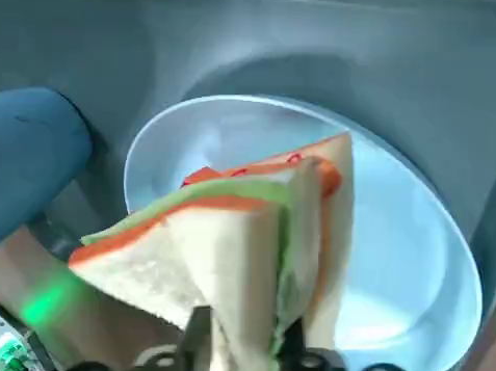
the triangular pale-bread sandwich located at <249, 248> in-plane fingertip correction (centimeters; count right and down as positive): 0.3, -4.5
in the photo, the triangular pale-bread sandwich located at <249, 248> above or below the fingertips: above
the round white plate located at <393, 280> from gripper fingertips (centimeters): 7.7
